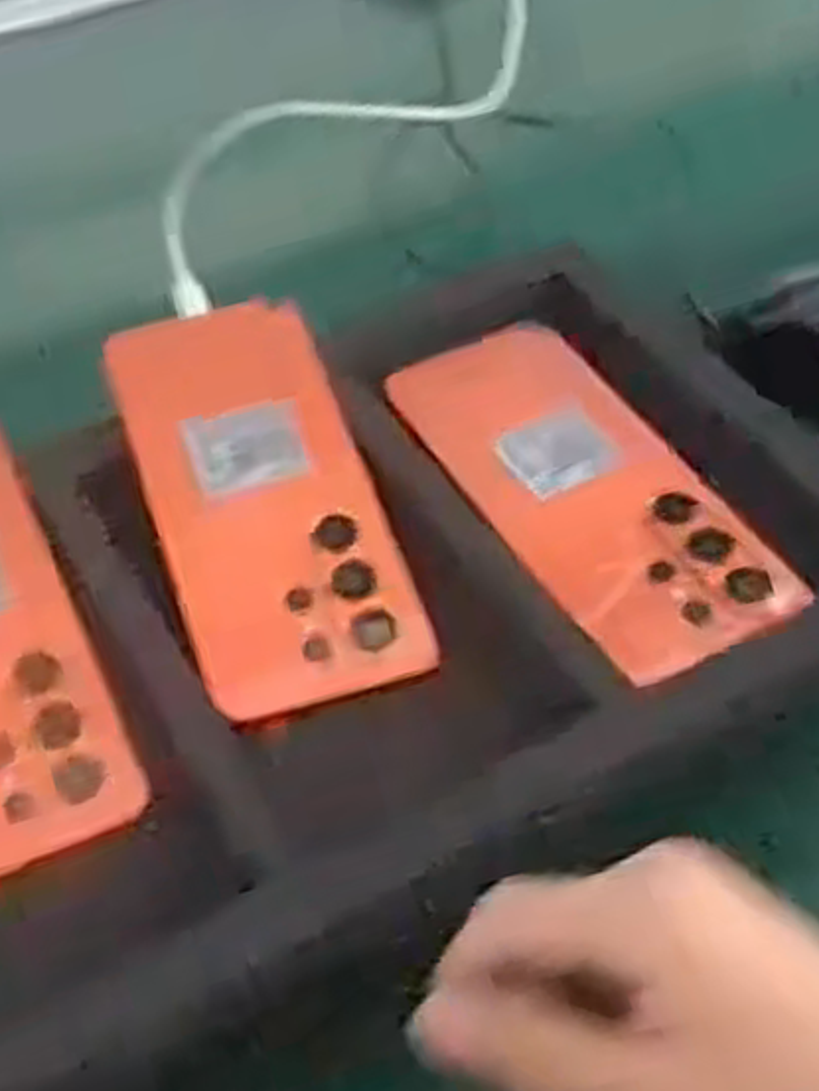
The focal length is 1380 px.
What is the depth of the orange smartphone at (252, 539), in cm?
49.6
